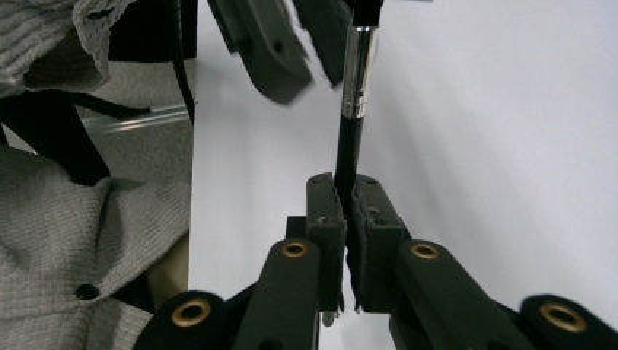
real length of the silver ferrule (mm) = 22
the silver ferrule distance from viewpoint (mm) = 70
